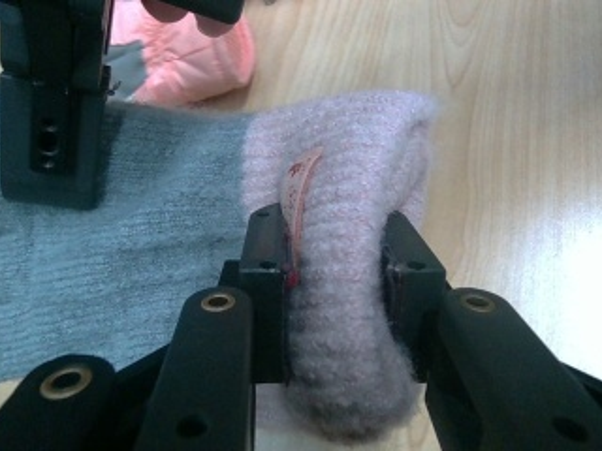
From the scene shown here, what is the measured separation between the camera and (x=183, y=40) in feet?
0.822

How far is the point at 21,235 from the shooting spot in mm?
121

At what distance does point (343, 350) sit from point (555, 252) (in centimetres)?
15.0

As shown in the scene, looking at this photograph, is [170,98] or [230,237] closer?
[230,237]

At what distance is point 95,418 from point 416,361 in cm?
5.8

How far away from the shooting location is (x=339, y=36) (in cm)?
27.5

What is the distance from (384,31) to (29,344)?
25.8 centimetres

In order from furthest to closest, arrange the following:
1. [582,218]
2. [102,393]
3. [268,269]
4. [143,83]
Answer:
[143,83], [582,218], [268,269], [102,393]

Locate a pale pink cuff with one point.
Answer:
(348, 215)

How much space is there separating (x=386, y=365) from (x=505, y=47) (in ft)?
0.735

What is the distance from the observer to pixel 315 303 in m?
0.085

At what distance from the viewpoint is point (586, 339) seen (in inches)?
6.69

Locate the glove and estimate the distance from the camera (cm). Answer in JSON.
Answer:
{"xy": [121, 226], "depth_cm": 12.2}

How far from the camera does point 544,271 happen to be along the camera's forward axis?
0.604ft

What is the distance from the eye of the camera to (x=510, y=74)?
0.745 feet

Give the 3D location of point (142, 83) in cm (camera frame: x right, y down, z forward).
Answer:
(-10.5, -9.4, 26.6)

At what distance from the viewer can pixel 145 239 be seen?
12.1 centimetres

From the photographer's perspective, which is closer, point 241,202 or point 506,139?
point 241,202

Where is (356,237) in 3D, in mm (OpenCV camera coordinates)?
(11, 3, 86)
